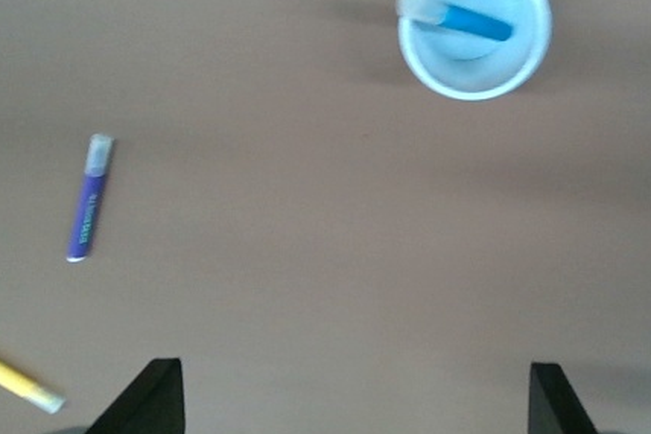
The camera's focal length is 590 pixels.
Prompt: How much should the claw move across and up or down to aim at the blue marker at column 460, row 22?
Response: Right by 5.2 centimetres and up by 12.5 centimetres.

Prompt: how much further does the gripper need to advance to be level with the blue marker at column 460, row 22
Response: 23.5 centimetres.

